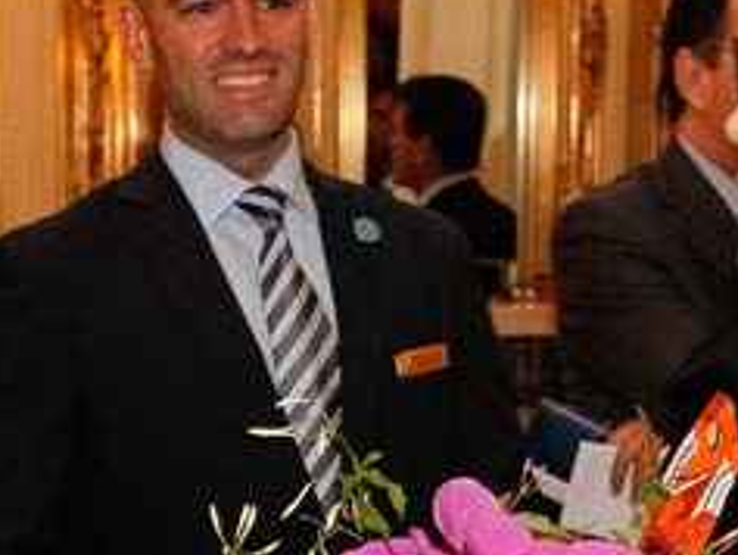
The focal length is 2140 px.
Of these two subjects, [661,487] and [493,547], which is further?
[661,487]

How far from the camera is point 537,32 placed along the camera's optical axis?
6.47 m

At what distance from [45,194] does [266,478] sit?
3976 millimetres

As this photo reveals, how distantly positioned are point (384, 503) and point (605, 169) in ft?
12.9

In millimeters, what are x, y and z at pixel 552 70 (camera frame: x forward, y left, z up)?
(6461, -549, 618)

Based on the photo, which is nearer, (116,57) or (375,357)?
(375,357)

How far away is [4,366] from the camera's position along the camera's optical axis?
2.63m

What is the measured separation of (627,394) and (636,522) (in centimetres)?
161

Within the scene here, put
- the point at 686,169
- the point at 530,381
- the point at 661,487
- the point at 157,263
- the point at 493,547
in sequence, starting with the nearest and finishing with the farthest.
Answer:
1. the point at 493,547
2. the point at 661,487
3. the point at 157,263
4. the point at 686,169
5. the point at 530,381

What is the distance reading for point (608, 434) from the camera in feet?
9.81

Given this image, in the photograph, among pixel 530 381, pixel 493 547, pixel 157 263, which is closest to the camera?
pixel 493 547

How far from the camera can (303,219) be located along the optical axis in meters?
2.86

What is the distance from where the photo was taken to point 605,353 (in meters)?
3.39

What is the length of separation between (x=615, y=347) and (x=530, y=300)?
294 centimetres

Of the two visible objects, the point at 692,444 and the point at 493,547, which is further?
the point at 692,444

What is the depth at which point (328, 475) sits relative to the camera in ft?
8.71

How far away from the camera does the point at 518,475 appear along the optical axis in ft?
9.57

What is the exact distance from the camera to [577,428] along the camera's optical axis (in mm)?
2937

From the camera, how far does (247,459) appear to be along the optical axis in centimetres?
265

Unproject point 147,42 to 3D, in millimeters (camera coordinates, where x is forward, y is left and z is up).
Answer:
(3107, 320, 339)

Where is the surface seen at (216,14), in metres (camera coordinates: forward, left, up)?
(2.98, 0.21, 0.36)

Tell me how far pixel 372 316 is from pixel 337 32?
3609mm

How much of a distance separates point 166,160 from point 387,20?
364 cm
